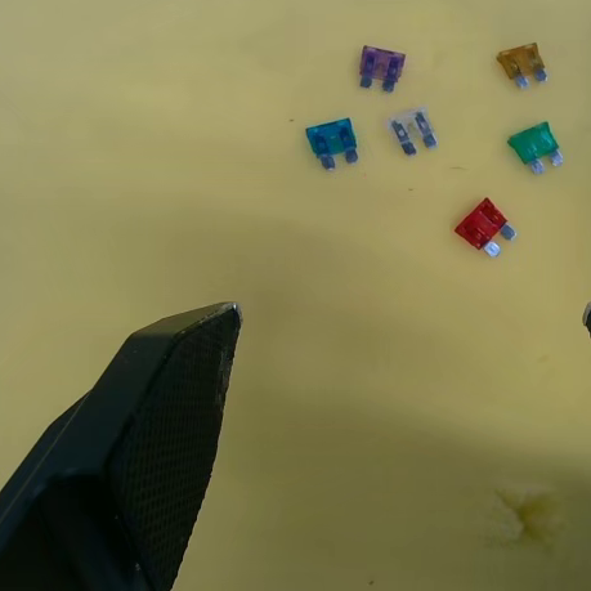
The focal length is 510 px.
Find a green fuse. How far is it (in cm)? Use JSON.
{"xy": [534, 143], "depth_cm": 20.8}
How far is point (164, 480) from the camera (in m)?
0.067
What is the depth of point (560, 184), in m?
0.211
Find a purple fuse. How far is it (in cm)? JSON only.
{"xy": [380, 63], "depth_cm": 21.8}
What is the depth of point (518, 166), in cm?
21.3
